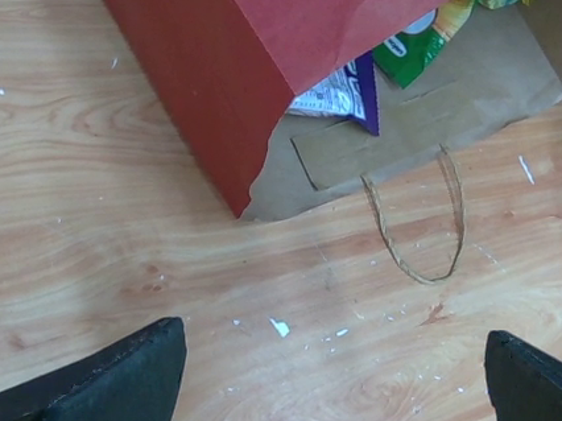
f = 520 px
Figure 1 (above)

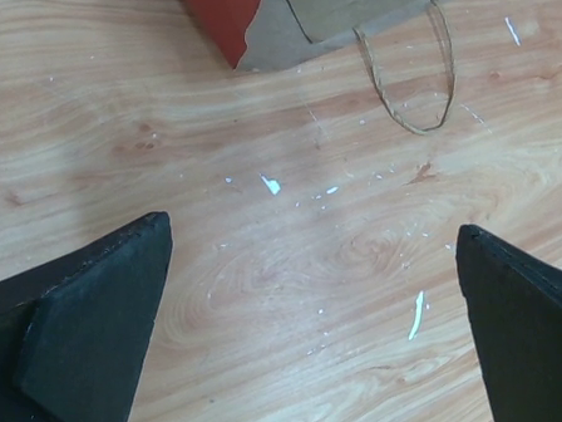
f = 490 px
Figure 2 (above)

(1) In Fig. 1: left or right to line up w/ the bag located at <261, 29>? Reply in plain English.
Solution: Easy: left.
